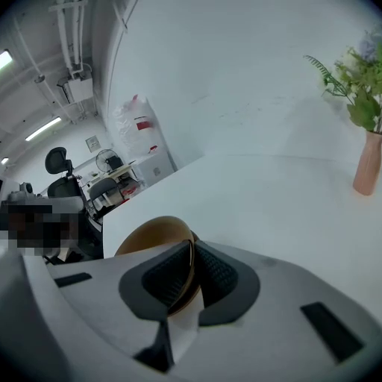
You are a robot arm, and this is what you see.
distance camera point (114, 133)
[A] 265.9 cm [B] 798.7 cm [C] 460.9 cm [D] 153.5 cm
[A]
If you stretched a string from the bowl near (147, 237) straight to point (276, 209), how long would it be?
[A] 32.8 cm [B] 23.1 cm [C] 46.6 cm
[B]
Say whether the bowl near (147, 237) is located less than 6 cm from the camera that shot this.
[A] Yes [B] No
[B]
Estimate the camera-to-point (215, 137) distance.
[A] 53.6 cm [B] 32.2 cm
[A]
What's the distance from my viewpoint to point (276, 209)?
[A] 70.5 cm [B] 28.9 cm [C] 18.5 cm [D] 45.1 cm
[C]
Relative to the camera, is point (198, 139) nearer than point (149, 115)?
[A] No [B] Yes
[B]
